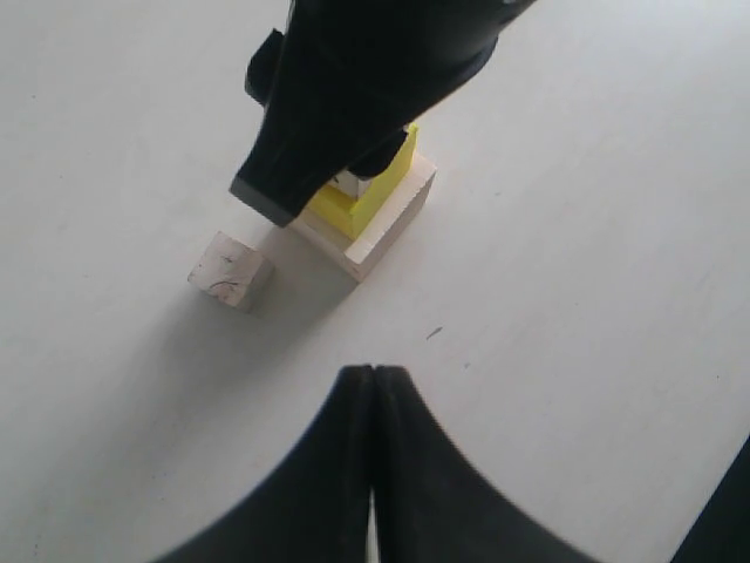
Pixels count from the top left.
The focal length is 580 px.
gripper aperture needed for the smallest cube at pixel x=232, y=272, in mm? A rough figure will do.
Answer:
Roughly 45 mm
